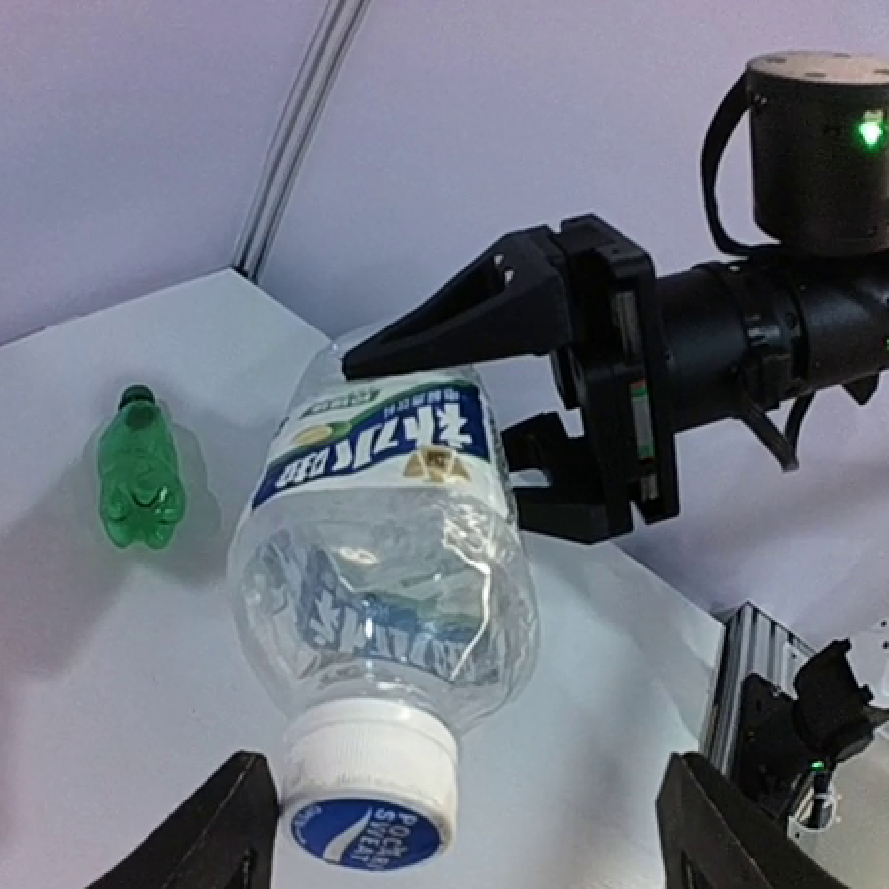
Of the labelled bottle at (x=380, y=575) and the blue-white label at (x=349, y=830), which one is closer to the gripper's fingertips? blue-white label
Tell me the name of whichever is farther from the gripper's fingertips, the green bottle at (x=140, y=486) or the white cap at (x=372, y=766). green bottle
